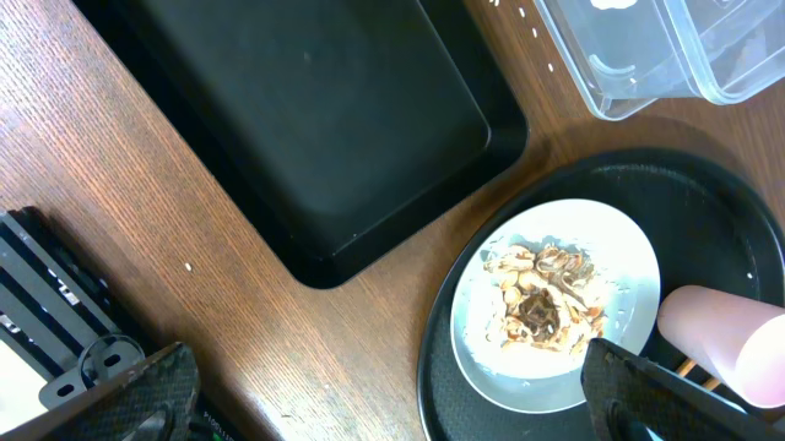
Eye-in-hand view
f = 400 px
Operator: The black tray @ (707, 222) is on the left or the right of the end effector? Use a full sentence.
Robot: The side of the gripper that the black tray @ (707, 222) is on is the right.
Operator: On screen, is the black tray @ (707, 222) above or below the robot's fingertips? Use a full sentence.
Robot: The black tray @ (707, 222) appears above the robot's fingertips in the picture.
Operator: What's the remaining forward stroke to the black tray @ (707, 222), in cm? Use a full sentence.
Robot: The approach-axis offset between the TCP and the black tray @ (707, 222) is 25.0 centimetres.
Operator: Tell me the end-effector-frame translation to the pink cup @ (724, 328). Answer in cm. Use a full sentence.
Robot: You'd move 25.4 centimetres to the right, 13.5 centimetres down and 16.6 centimetres forward.
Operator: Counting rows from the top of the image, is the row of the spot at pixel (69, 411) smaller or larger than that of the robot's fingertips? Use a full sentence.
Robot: The row number is larger for the spot at pixel (69, 411).
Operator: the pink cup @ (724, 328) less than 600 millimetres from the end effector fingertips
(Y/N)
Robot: Y
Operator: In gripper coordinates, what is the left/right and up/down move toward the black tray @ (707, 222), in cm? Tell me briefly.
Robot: Go 28.4 centimetres to the right and 8.5 centimetres down.
